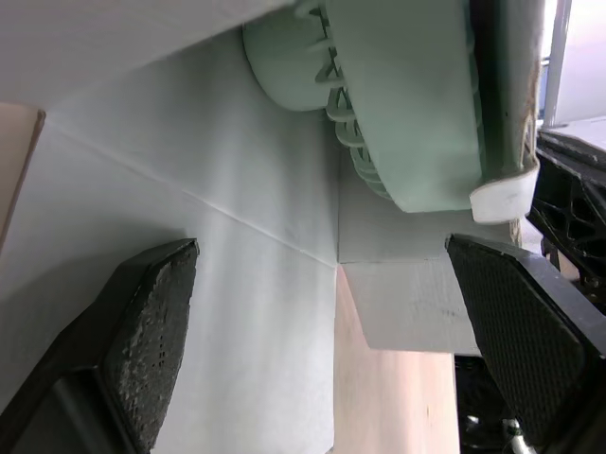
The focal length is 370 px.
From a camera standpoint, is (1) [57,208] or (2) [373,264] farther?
(2) [373,264]

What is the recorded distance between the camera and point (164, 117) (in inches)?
3.70

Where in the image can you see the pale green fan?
(408, 113)

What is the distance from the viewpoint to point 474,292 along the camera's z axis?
0.09 m

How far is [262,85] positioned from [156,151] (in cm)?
5.2

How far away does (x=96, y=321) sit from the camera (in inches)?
2.39

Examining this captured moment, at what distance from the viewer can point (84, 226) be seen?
7.4 cm

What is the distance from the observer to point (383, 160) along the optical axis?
0.09m

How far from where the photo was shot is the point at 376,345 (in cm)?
21.1

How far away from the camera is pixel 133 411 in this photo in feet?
0.20

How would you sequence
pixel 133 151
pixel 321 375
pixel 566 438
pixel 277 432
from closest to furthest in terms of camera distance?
pixel 566 438, pixel 133 151, pixel 277 432, pixel 321 375

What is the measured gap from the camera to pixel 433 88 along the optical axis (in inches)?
2.72

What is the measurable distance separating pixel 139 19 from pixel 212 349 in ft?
0.28

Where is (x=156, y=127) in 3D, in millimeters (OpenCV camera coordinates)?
(-37, -25, 92)

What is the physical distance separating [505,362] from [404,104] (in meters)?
0.06

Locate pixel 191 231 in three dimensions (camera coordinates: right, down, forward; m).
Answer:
(-0.031, 0.001, 0.102)

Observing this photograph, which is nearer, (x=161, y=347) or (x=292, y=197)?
(x=161, y=347)

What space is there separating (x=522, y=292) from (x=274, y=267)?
8.7cm
